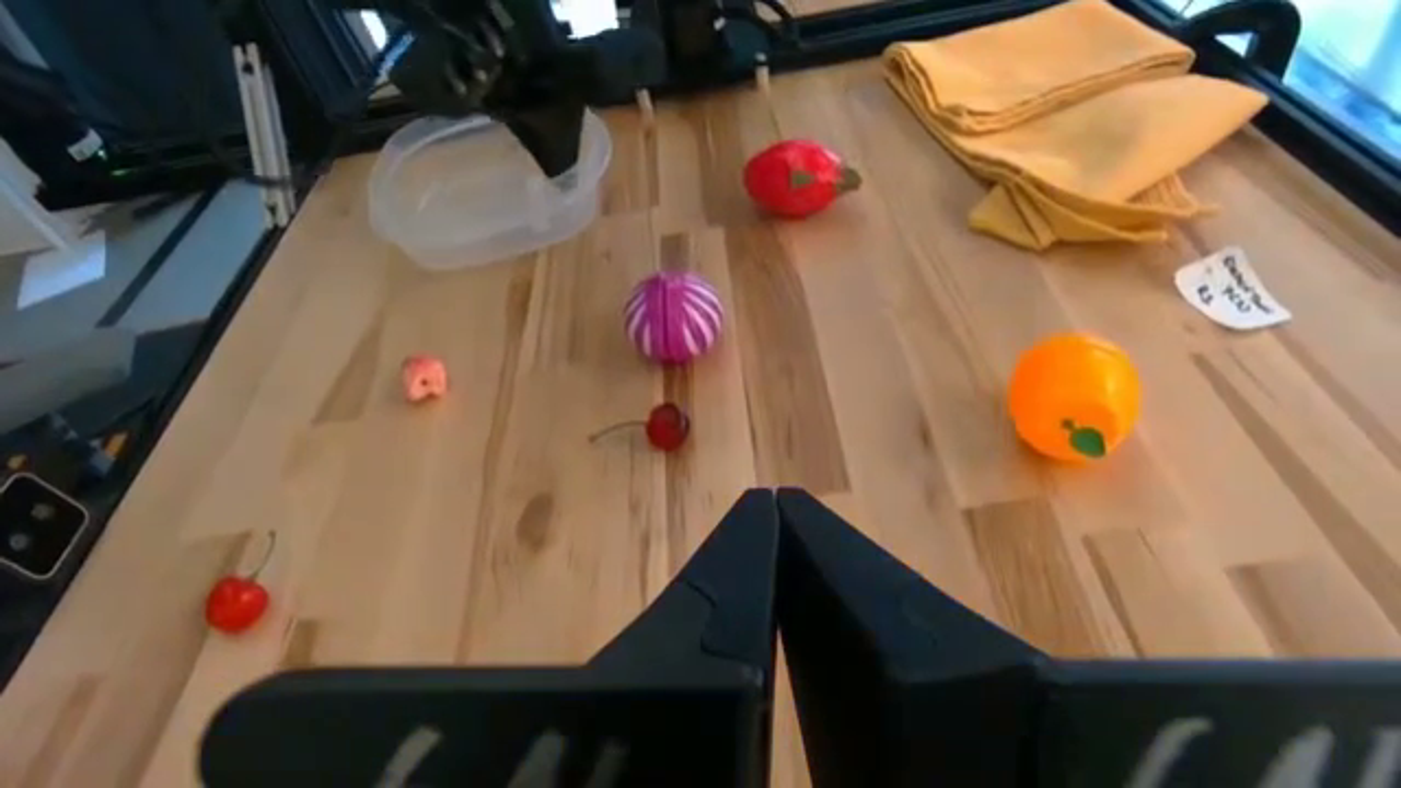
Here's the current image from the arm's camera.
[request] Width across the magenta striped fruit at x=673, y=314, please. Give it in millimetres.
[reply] 53 mm.
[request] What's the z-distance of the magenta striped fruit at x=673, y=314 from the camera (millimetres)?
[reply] 388 mm.
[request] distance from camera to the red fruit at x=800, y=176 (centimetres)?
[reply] 46.4 cm.
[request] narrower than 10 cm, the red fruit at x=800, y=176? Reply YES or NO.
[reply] YES.
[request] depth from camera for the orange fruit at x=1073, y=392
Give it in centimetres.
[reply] 30.1 cm.
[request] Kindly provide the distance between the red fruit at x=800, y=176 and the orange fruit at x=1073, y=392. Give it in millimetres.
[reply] 236 mm.
